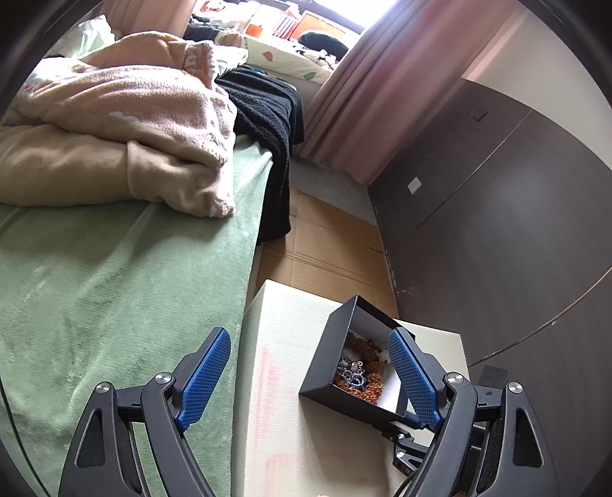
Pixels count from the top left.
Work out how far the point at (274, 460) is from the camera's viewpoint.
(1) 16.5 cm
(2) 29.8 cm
(1) 16.5 cm
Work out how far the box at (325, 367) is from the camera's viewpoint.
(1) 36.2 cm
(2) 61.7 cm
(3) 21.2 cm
(3) 21.2 cm
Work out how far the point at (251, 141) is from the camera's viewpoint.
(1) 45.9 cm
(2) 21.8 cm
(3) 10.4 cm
(1) 45.9 cm
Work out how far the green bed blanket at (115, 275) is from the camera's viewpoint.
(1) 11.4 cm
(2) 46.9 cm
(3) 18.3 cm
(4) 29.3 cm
(3) 18.3 cm
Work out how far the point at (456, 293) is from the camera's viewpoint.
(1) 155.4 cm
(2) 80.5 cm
(2) 80.5 cm
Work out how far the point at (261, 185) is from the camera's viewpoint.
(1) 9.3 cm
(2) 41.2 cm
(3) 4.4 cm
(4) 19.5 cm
(2) 41.2 cm
